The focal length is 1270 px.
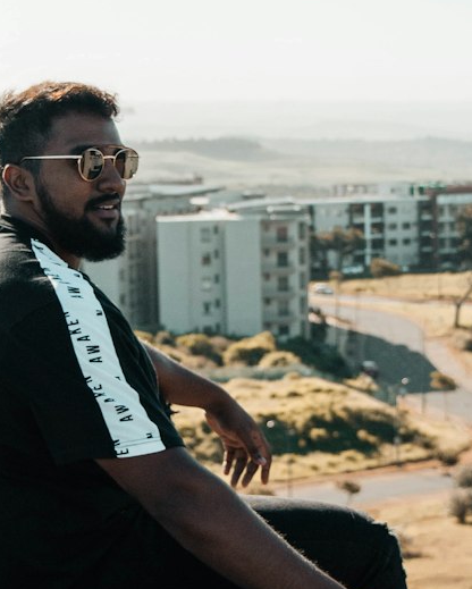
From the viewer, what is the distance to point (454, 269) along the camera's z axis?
73.3 m

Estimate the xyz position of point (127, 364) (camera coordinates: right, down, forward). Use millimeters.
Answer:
(-224, 143, 2640)

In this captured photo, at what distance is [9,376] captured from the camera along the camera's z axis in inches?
104

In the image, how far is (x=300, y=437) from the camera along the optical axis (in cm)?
3165

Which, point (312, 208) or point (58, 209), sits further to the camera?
point (312, 208)

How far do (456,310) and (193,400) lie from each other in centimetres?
5137

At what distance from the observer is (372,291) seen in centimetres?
6578

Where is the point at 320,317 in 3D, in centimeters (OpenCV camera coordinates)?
(335, 87, 5080)

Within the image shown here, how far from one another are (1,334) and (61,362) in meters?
0.16

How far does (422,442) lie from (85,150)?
30654 millimetres

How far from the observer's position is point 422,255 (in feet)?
248

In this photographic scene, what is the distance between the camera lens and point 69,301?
2607 millimetres

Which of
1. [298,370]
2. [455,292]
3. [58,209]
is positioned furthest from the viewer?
[455,292]

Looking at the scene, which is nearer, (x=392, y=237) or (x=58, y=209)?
(x=58, y=209)

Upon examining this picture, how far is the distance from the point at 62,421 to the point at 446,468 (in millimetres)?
28983

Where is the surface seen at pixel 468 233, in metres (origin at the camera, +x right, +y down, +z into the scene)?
(13.04, -3.47, 71.48)

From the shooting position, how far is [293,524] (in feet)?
9.96

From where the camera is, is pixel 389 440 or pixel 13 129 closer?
pixel 13 129

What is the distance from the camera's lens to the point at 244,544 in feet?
8.59

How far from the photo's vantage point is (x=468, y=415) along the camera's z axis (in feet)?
123

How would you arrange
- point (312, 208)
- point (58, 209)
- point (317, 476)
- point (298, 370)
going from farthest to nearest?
point (312, 208), point (298, 370), point (317, 476), point (58, 209)

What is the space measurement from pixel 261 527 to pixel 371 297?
61.1 meters

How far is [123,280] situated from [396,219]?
34.8 m
